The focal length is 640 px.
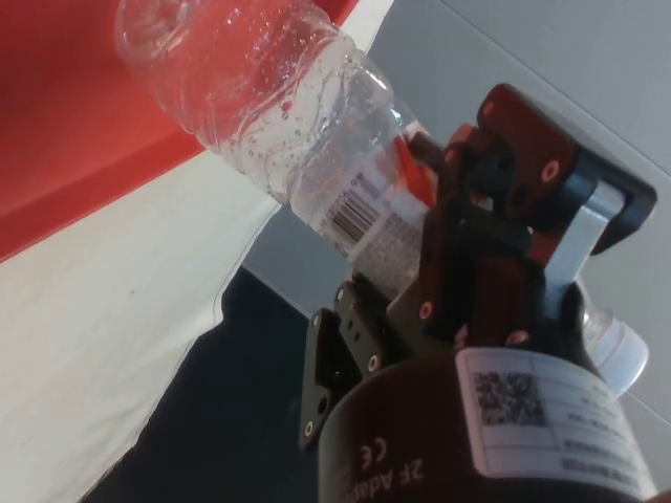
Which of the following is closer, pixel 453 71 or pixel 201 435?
pixel 453 71

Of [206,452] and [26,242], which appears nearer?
[26,242]

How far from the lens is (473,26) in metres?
0.955

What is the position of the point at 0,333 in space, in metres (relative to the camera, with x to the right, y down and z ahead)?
(-0.185, 0.039, 0.353)

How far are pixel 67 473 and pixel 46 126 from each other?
0.658 meters

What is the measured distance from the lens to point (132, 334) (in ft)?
1.992

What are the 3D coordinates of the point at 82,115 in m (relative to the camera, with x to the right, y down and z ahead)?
(-0.106, -0.061, 0.268)

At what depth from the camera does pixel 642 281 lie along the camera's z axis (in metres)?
1.026

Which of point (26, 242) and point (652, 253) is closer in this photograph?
point (26, 242)

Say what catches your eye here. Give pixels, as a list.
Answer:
- barcode [352, 216]

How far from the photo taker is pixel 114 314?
0.516m

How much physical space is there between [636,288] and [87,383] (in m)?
0.844

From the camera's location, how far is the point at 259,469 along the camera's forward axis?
114.4 centimetres

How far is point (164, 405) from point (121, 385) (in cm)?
45.2

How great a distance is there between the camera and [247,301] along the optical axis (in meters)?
1.190

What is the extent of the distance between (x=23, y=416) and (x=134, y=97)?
0.311 m

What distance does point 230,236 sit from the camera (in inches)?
26.73

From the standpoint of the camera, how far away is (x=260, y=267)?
4.004ft
